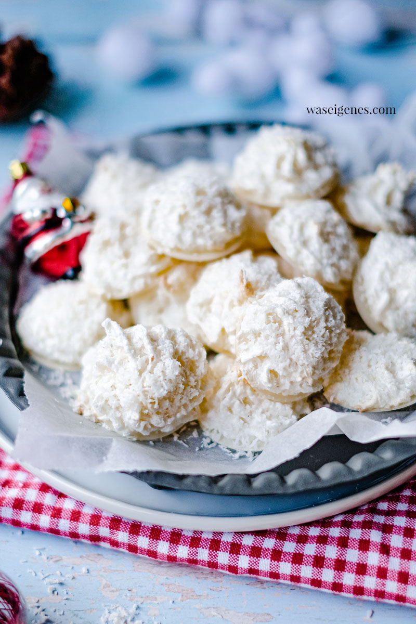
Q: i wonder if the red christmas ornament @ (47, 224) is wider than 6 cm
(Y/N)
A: N.
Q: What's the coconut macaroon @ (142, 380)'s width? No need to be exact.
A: 5 cm.
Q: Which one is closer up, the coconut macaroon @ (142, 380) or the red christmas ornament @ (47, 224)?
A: The coconut macaroon.
